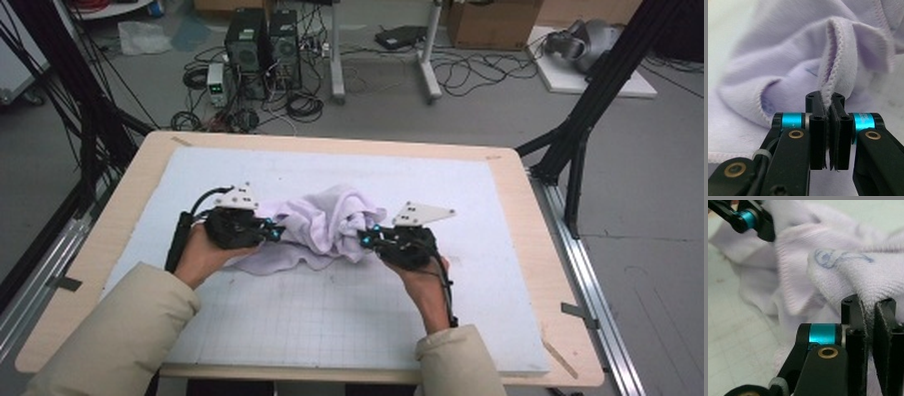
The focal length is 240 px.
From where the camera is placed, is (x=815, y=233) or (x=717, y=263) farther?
(x=717, y=263)

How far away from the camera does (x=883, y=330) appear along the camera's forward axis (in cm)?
7.9

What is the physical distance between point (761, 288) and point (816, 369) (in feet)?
0.768

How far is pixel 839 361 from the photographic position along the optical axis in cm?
6.5

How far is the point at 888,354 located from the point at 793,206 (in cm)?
16.4

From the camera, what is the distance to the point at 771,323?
24.2 centimetres

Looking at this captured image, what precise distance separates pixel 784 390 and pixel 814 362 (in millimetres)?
11

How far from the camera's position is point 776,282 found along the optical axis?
0.947 feet

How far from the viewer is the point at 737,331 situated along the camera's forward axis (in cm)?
24.5

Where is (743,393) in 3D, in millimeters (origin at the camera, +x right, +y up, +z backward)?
(-15, -23, -59)

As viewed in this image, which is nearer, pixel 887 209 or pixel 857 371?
pixel 857 371

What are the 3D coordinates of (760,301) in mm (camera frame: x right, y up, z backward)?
(-48, -4, -271)

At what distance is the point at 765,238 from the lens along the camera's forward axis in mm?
224

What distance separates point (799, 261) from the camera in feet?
0.623

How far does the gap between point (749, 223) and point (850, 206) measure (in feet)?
0.930

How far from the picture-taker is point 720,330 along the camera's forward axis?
0.252 metres

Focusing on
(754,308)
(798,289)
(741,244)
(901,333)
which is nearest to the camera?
(901,333)

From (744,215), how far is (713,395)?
145 mm

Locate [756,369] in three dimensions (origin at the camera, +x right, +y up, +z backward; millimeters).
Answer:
(-41, -59, -206)

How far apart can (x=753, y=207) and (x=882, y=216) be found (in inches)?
9.81

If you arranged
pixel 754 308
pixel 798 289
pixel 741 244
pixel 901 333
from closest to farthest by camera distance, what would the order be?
pixel 901 333 → pixel 798 289 → pixel 754 308 → pixel 741 244

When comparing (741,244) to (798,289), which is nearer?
(798,289)

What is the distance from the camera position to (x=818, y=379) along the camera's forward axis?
0.192 ft
